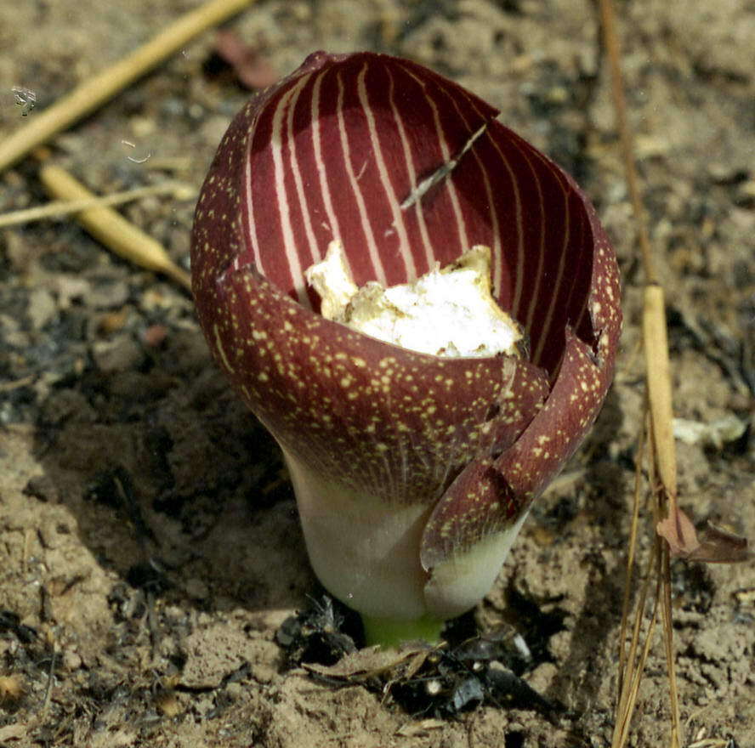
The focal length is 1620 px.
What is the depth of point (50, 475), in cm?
31.3
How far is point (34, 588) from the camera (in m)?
0.294
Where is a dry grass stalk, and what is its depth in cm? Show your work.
Location: (112, 228)
Edges: (41, 170), (190, 289)
Apparent span = sqrt((190 - 41)**2 + (289 - 170)**2) = 191 px
True span ~ 4.5 cm
Distance = focal length * true span / apparent span = 1620 * 4.5 / 191 = 38.2 cm
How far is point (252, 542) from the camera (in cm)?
31.0
